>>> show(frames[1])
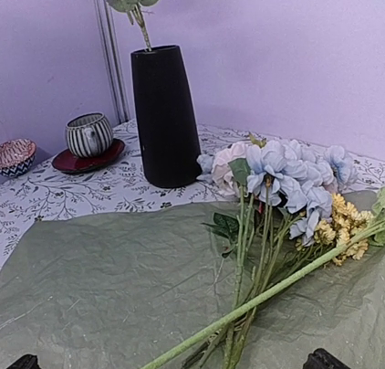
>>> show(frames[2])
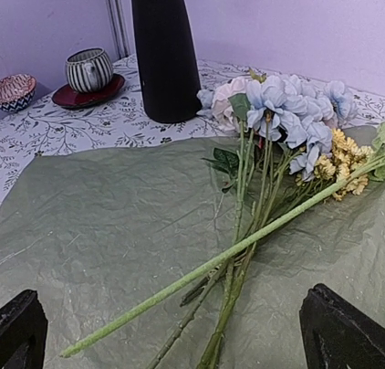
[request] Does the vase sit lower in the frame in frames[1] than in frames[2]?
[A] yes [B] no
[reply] A
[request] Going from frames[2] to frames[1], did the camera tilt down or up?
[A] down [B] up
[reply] B
